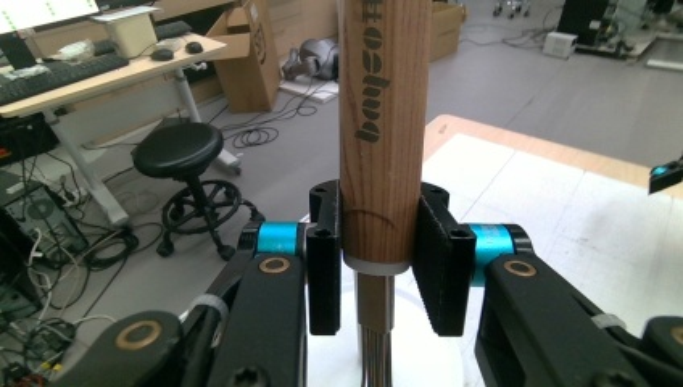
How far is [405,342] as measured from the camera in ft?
1.337

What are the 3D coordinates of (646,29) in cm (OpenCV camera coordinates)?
(257.6, -138.4, 293.8)

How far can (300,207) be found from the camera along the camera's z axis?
163.2 centimetres

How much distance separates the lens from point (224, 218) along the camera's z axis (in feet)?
4.581

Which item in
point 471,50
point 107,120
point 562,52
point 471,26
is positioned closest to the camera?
point 107,120

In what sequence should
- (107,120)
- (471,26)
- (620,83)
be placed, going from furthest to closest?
(471,26) → (620,83) → (107,120)

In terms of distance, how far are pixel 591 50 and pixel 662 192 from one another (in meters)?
2.870

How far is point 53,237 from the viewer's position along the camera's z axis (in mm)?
1315

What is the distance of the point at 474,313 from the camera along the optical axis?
1.434ft

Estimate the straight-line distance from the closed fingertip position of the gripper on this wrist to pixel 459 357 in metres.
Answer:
0.351

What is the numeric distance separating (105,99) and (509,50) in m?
3.033

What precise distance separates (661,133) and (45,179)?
3.260 meters

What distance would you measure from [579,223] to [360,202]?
59.1 cm

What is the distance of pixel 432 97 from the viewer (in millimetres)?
2418

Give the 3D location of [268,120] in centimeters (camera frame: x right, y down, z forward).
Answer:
(-49.3, -49.2, 234.1)

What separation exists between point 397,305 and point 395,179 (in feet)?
1.290

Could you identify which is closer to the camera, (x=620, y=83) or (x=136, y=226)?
(x=136, y=226)

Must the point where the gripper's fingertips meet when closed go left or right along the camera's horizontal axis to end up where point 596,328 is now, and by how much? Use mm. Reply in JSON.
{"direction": "right", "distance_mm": 29}

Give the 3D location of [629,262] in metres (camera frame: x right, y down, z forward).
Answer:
(0.401, 0.095, 0.484)

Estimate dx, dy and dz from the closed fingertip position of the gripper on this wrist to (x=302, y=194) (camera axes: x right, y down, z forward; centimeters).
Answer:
(-20.3, -0.5, 158.8)

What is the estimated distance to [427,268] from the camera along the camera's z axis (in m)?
0.084

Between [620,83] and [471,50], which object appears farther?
[471,50]

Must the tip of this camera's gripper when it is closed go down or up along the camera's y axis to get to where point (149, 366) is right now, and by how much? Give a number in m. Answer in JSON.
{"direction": "down", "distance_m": 0.017}

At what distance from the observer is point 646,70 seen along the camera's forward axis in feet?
8.248

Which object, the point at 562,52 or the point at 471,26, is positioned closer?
the point at 562,52

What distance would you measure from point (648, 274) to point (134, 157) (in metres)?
1.350

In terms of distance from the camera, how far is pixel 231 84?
2.344m
